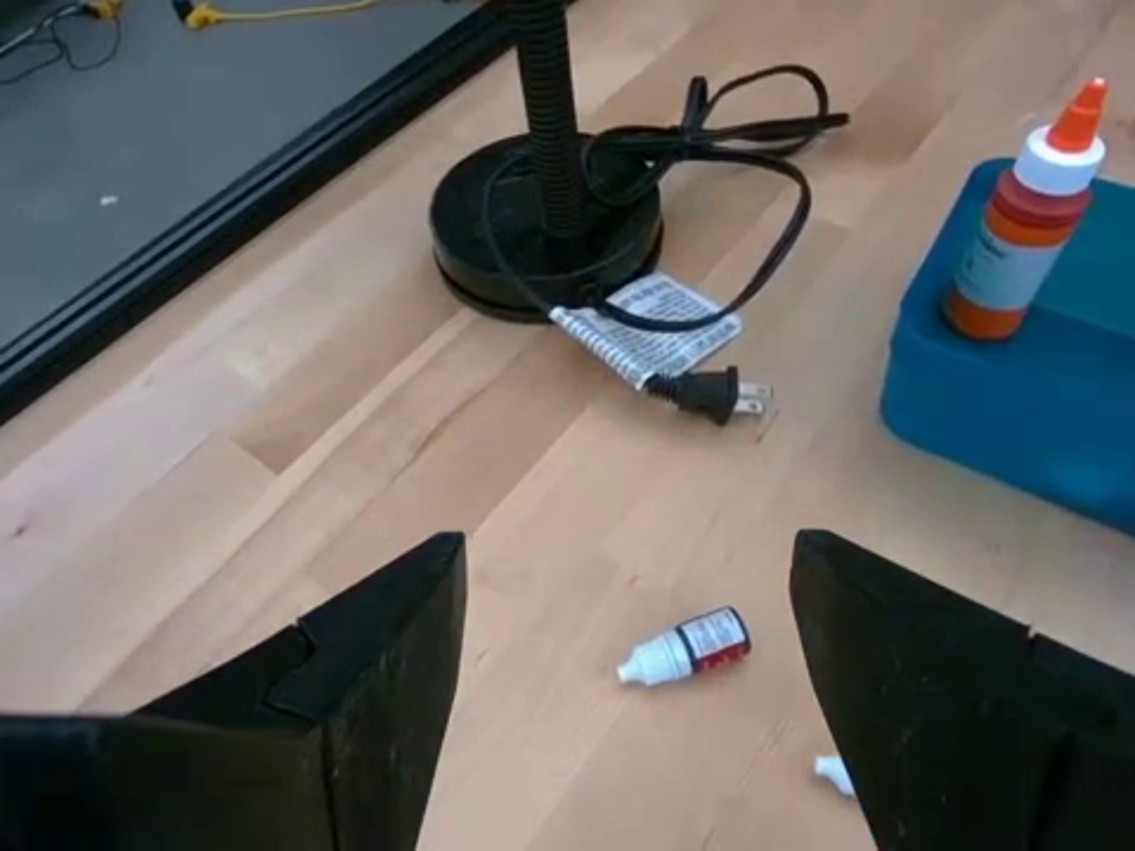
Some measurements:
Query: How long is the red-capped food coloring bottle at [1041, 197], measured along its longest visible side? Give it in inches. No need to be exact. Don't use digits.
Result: Five inches
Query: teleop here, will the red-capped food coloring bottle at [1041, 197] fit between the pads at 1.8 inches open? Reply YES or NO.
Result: YES
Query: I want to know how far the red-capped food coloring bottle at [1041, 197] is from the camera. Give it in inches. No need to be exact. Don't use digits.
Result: Twelve inches
